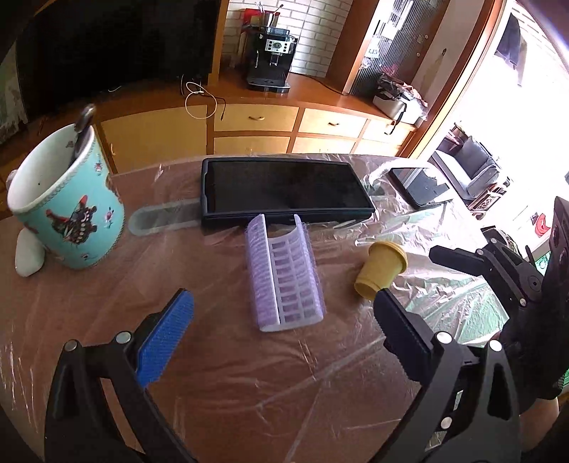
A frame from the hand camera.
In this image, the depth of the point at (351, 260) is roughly 7 inches.
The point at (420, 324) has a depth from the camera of 3 inches.
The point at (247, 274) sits 6 inches from the camera.
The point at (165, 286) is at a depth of 5 inches.
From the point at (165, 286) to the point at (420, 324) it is 6 inches.
